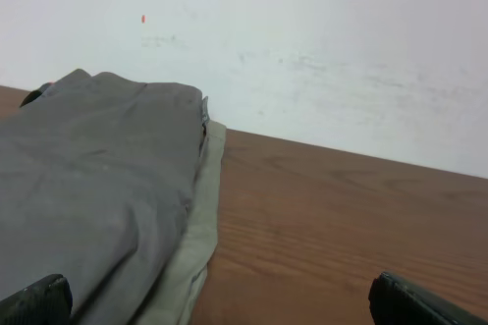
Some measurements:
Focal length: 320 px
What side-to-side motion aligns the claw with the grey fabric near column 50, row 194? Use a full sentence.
Centering the tool tip on the grey fabric near column 50, row 194 calls for a sideways translation of 0.135 metres to the left.
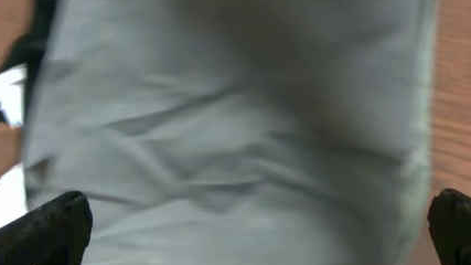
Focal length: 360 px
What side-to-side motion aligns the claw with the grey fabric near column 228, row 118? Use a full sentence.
Centering the tool tip on the grey fabric near column 228, row 118 calls for a sideways translation of 0.020 metres to the left.
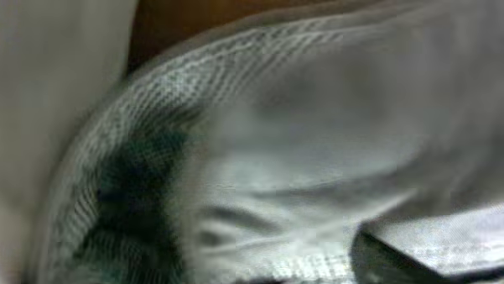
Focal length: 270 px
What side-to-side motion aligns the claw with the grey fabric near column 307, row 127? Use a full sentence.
Centering the tool tip on the grey fabric near column 307, row 127 calls for a sideways translation of 0.025 metres to the right.
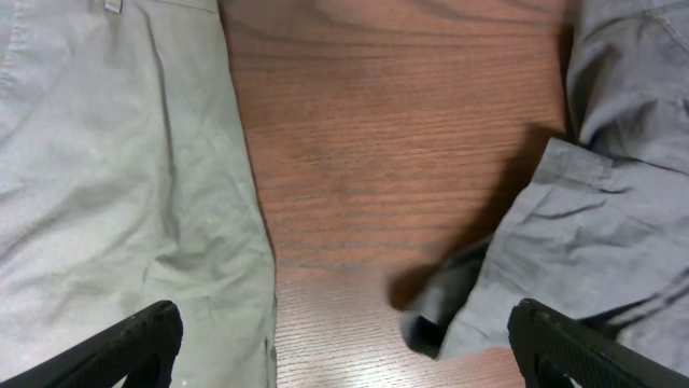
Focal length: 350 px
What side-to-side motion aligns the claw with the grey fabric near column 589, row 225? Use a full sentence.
Centering the tool tip on the grey fabric near column 589, row 225 calls for a sideways translation of 0.209 metres to the right.
